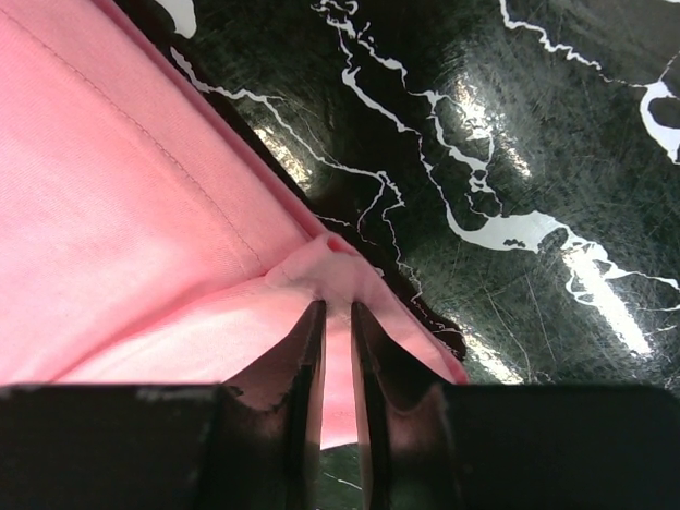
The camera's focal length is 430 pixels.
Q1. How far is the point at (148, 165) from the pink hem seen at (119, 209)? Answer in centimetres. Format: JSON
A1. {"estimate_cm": 2.1}

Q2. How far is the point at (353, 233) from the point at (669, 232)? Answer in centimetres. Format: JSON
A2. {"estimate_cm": 9.4}

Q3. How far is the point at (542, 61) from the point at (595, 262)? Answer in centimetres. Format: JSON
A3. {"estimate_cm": 6.7}

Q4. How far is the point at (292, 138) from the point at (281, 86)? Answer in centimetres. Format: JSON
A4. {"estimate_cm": 1.4}

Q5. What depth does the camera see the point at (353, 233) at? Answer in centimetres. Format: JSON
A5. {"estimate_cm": 13.6}

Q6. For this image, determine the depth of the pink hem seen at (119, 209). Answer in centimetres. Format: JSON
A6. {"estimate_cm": 13.2}

